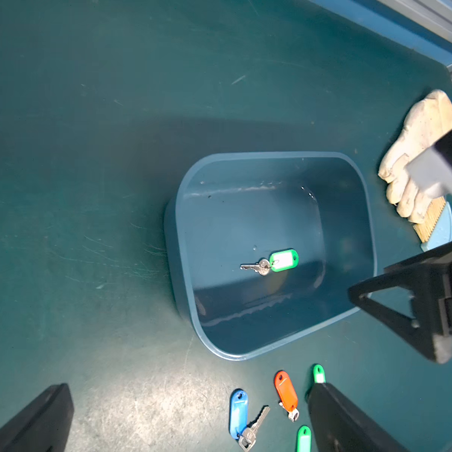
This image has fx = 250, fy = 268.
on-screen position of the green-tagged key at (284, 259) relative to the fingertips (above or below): above
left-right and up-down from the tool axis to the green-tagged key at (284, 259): 115 millimetres to the right, then 75 millimetres down
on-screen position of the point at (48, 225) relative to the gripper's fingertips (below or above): above
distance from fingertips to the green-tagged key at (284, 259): 246 millimetres
